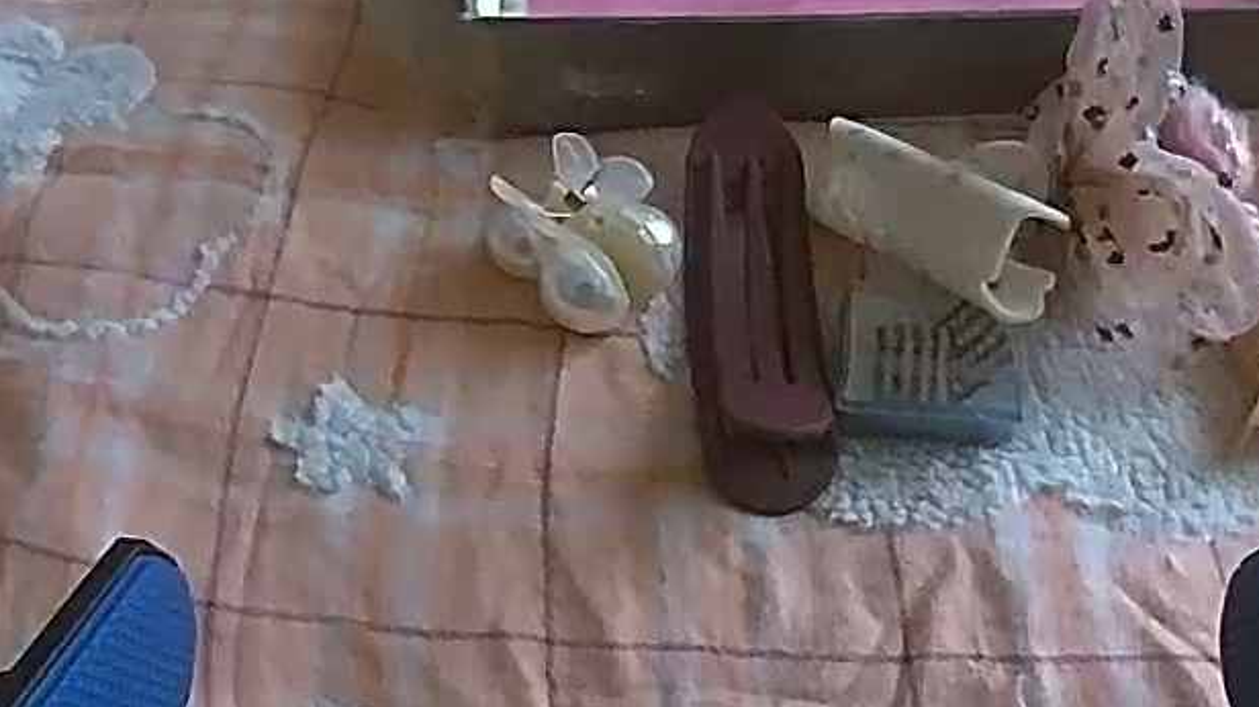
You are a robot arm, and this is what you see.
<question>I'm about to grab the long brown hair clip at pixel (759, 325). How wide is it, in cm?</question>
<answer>roughly 3.3 cm</answer>
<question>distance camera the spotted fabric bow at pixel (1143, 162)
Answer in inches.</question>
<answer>About 10.9 in from the camera.</answer>
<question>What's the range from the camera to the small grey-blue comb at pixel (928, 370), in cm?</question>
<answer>It's roughly 28.9 cm from the lens.</answer>
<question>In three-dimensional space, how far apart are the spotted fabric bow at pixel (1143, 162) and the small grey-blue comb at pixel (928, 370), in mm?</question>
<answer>They're about 69 mm apart.</answer>
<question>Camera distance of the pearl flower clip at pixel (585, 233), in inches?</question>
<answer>Around 11.9 in.</answer>
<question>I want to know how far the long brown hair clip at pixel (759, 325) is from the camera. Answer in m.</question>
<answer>Maybe 0.299 m.</answer>
